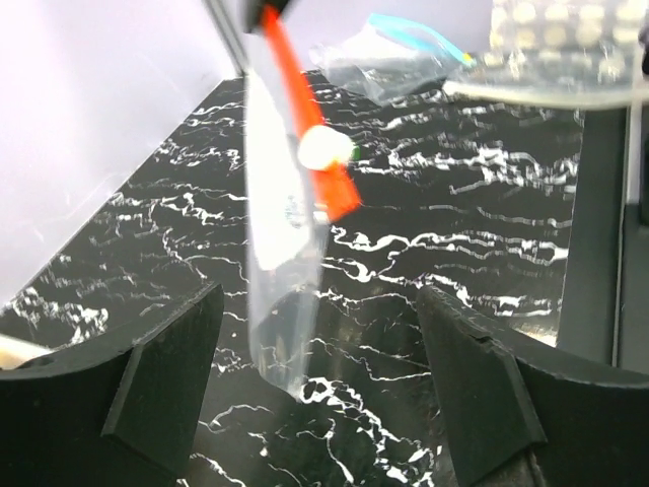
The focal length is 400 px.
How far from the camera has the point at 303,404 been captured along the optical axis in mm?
341

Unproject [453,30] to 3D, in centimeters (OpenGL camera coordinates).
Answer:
(21.0, 35.6, -64.5)

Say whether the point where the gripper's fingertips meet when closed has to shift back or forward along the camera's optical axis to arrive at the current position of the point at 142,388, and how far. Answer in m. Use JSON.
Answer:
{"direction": "back", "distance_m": 0.065}

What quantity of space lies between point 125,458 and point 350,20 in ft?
2.62

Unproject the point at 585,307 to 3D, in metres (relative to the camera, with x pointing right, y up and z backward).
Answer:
(0.212, -0.049, -0.319)

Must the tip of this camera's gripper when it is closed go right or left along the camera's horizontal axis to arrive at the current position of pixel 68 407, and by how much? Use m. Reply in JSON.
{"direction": "left", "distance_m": 0.038}

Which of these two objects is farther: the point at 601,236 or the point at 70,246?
the point at 70,246

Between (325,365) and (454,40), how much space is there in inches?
22.75

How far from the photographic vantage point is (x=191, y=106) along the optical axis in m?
0.83

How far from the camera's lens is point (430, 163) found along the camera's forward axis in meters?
0.49

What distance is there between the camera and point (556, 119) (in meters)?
0.47

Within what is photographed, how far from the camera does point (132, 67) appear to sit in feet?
2.31

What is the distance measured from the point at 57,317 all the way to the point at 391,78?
58.3 cm

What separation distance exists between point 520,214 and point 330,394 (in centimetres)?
25.6

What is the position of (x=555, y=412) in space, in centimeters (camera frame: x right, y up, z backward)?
(3.6, -2.6, -6.1)

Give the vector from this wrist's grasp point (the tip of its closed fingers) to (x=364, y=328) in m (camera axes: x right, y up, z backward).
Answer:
(0.038, -0.056, -0.221)

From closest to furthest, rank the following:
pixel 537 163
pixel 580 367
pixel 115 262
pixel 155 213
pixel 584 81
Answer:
pixel 580 367 < pixel 537 163 < pixel 584 81 < pixel 115 262 < pixel 155 213

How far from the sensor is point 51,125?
60.6 cm

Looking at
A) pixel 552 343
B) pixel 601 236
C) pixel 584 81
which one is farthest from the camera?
pixel 584 81

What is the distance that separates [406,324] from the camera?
35.9cm

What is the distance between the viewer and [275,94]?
179mm

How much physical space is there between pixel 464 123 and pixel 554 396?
0.51 metres

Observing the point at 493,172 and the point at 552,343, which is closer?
the point at 552,343

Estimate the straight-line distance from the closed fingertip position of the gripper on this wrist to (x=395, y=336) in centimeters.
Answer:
22.4

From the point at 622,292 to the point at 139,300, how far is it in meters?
0.51

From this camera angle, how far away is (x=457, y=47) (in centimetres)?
64.2

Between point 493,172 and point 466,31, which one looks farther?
point 466,31
